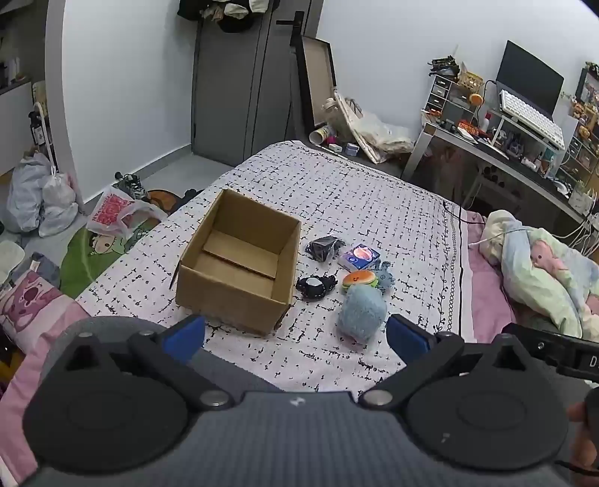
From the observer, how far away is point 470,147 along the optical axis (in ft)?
2.40

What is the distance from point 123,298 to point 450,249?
708 mm

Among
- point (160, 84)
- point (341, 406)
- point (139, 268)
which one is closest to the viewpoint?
point (341, 406)

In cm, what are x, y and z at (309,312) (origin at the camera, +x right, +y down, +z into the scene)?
(2.1, 10.0, 44.1)

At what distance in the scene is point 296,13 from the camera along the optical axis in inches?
39.47

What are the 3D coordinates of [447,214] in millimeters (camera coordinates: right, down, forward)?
(459, -107, 756)

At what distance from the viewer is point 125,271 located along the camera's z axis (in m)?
0.42

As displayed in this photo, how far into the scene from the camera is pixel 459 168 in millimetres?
1023

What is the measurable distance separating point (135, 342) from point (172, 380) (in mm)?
26

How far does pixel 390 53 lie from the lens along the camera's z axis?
0.98 metres

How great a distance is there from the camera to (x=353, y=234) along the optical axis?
602 millimetres

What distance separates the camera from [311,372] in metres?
0.35

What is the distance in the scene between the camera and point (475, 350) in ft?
0.26

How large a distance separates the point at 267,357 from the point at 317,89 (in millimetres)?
1044

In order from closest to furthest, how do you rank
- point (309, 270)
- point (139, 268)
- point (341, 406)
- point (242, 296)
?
1. point (341, 406)
2. point (242, 296)
3. point (139, 268)
4. point (309, 270)

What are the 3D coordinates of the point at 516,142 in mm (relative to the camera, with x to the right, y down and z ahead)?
(952, -463, 858)

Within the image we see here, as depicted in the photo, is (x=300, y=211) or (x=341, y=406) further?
(x=300, y=211)

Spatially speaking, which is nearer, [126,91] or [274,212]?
[274,212]

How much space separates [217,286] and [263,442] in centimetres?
29.5

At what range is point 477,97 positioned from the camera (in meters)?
0.81

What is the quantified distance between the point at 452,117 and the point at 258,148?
1120mm

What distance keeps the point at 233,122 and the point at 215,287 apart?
1.47m

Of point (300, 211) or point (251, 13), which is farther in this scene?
point (251, 13)
